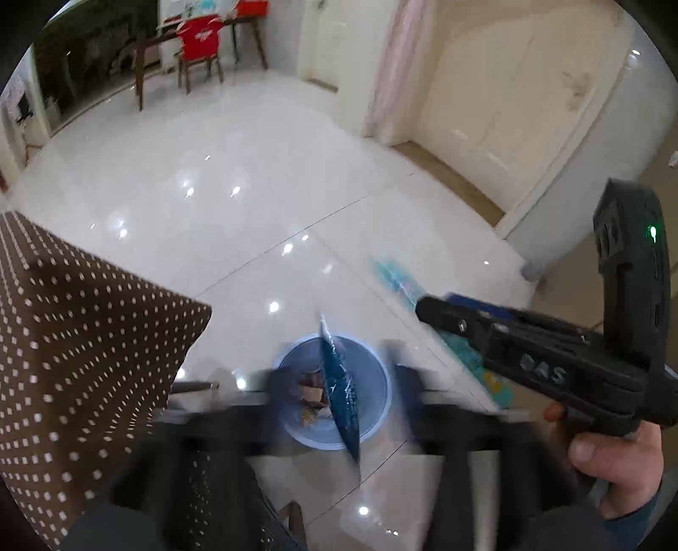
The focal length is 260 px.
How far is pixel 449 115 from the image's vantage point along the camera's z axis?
1.263 m

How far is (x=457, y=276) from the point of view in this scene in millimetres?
1037

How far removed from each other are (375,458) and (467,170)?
5.335 feet

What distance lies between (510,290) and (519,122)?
0.932 metres

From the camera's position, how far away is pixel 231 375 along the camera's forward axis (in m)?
0.705

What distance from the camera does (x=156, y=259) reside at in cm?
84.5

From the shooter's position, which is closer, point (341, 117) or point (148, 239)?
point (148, 239)

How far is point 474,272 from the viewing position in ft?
3.509

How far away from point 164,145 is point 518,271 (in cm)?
223.2

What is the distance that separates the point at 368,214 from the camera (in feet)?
3.672

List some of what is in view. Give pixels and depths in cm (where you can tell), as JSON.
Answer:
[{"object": "glossy white floor", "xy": [237, 203], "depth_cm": 103.9}, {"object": "dark blue wrapper", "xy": [339, 390]}, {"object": "brown dotted cloth", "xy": [84, 347]}, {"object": "pale blue trash bin", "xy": [373, 373], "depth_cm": 57.4}, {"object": "teal snack sachet", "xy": [398, 279]}]

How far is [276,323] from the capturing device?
0.814 m

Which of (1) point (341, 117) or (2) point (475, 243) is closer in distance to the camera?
(2) point (475, 243)

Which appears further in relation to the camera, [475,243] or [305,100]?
[305,100]

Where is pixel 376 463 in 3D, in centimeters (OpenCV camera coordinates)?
(10.3, 53.6, 64.2)

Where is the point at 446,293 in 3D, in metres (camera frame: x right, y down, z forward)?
(0.418, 0.037, 0.986)

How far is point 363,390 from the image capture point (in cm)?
63.6

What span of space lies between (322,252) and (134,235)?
85.3 centimetres
